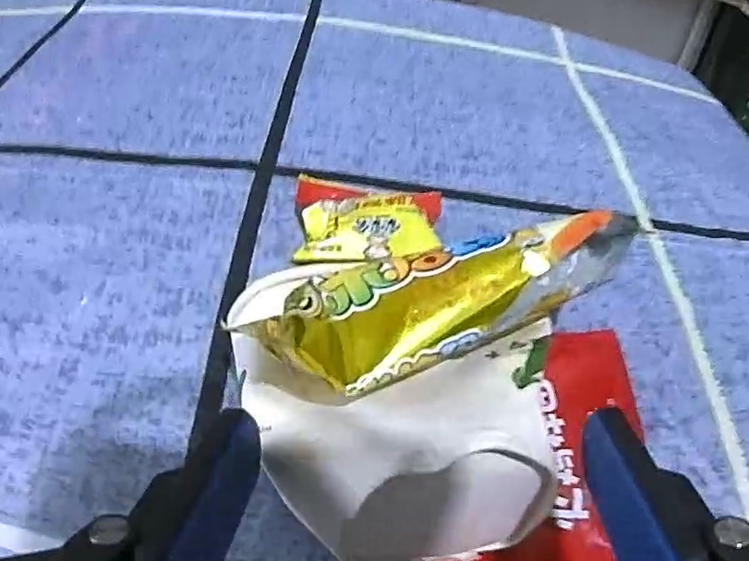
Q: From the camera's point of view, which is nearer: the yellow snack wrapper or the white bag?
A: The white bag.
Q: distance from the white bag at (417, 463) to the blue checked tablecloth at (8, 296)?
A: 0.144 meters.
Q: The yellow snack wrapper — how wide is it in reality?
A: 0.027 meters.
